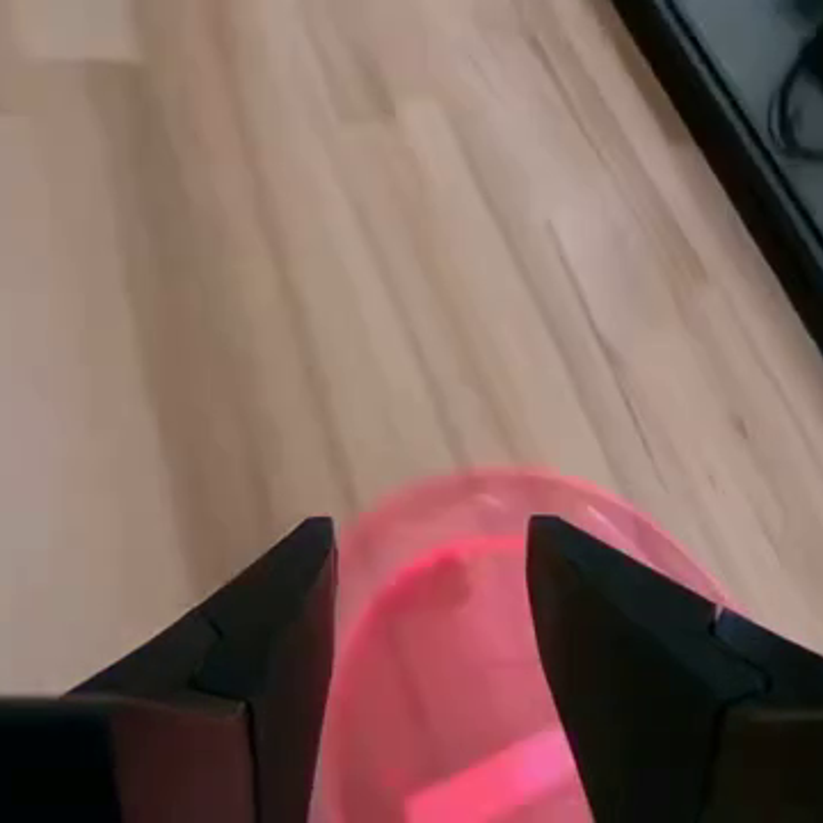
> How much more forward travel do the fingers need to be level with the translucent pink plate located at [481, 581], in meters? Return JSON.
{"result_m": 0.096}
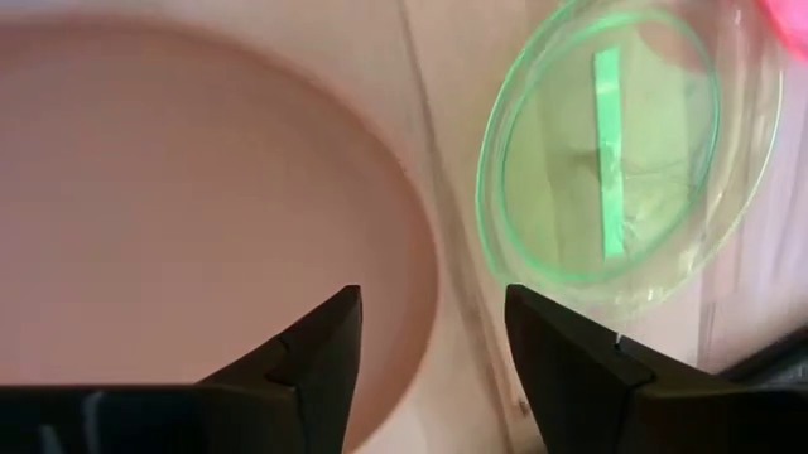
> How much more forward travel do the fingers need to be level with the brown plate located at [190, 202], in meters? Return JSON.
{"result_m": 0.033}
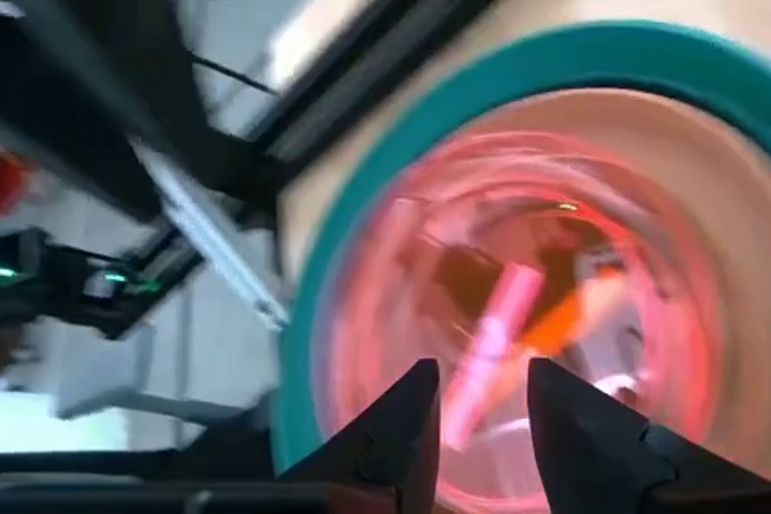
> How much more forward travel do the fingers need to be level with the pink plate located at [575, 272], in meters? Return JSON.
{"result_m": 0.075}
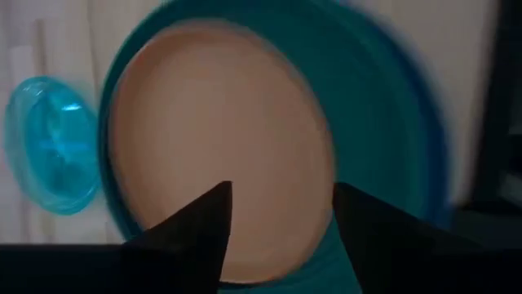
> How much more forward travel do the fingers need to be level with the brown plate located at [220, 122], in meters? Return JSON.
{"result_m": 0.109}
